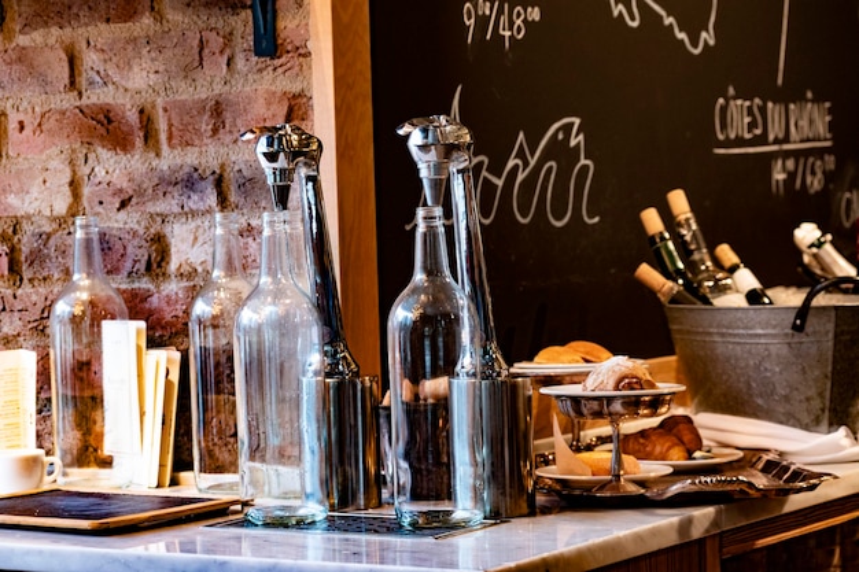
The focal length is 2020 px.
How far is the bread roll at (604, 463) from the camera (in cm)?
257.8
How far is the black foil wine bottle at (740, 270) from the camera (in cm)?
348.6
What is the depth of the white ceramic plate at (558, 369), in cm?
290.4
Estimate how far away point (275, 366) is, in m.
2.477
